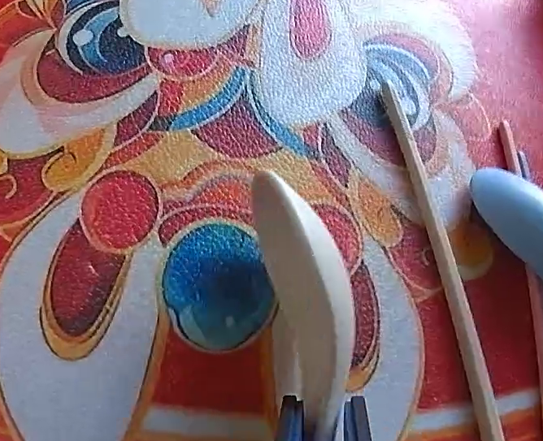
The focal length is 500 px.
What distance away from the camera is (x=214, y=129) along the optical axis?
6.68 inches

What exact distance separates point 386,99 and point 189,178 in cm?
8.7

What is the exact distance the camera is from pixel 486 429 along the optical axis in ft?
0.463

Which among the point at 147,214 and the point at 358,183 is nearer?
the point at 147,214

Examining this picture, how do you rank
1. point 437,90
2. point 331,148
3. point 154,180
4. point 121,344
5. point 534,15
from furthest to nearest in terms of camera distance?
point 534,15 → point 437,90 → point 331,148 → point 154,180 → point 121,344

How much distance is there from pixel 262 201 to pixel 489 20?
20.4cm

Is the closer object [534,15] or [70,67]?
[70,67]

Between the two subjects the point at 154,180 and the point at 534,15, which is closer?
the point at 154,180

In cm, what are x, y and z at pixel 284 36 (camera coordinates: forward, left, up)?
(19.9, -0.4, 7.7)

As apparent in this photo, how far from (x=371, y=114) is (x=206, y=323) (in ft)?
0.344

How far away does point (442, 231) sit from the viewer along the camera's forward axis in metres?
0.168

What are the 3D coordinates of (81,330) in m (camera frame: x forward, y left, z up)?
(0.130, 0.053, -0.029)

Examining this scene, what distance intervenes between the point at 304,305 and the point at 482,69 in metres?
0.174

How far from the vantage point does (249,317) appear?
144 millimetres

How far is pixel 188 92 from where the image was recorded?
0.572 ft

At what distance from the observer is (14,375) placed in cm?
12.0

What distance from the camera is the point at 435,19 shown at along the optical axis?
0.235 m

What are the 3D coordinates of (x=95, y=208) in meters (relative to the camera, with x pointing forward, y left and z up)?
(0.147, 0.054, 0.005)

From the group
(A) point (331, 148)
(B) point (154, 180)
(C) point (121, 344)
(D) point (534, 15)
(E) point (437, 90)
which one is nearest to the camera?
(C) point (121, 344)

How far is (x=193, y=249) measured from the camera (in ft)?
0.488

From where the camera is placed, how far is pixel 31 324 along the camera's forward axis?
0.127 meters

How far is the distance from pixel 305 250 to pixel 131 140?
0.076 m

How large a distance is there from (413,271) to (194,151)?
0.084m
